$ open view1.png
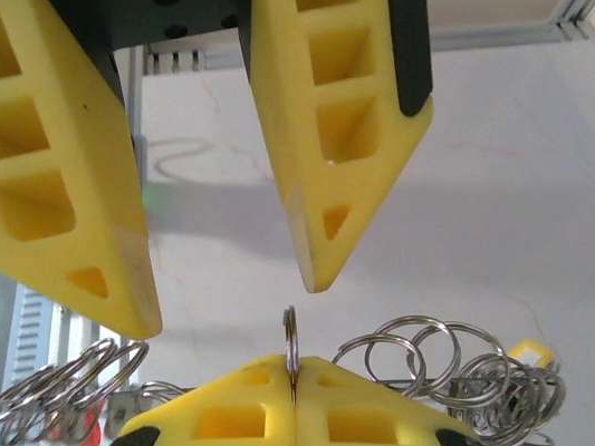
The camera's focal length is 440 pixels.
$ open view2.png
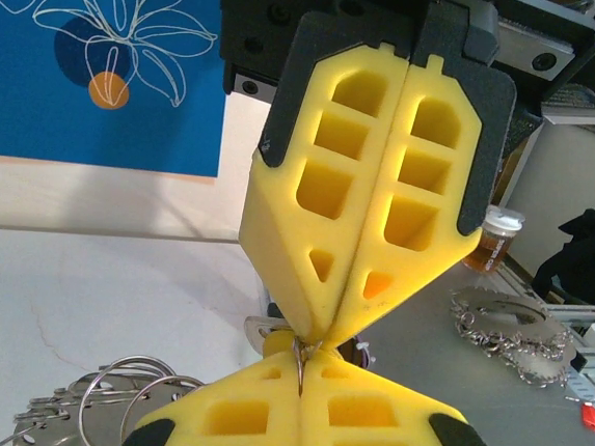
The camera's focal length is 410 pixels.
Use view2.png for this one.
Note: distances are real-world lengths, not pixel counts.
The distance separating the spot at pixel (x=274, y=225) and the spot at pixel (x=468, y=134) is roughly 47 mm.
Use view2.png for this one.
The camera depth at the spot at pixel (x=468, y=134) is 89 mm.
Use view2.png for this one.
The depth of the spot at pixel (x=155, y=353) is 537 mm.
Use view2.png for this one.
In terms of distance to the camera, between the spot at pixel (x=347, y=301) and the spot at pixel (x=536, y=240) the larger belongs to the spot at pixel (x=536, y=240).
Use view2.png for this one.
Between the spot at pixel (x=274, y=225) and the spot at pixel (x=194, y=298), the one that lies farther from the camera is the spot at pixel (x=194, y=298).
